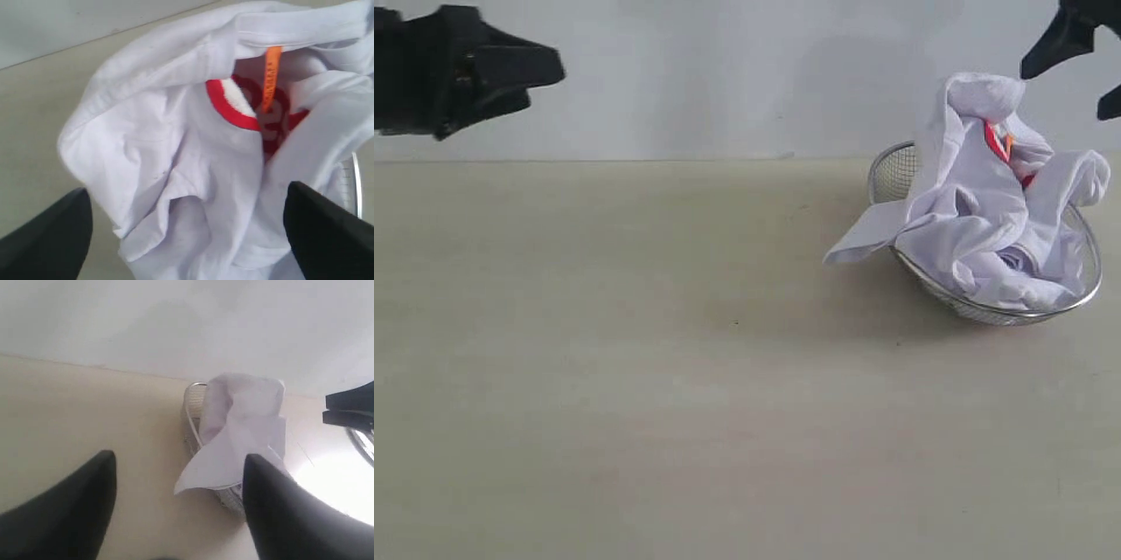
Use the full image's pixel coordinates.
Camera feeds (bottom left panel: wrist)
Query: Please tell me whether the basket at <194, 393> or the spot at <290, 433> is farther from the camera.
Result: The spot at <290, 433>
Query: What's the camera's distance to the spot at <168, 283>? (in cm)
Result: 44.2 centimeters
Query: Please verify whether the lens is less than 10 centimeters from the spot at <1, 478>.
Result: No
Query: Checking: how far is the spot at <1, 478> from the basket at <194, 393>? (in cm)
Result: 43.5 centimeters
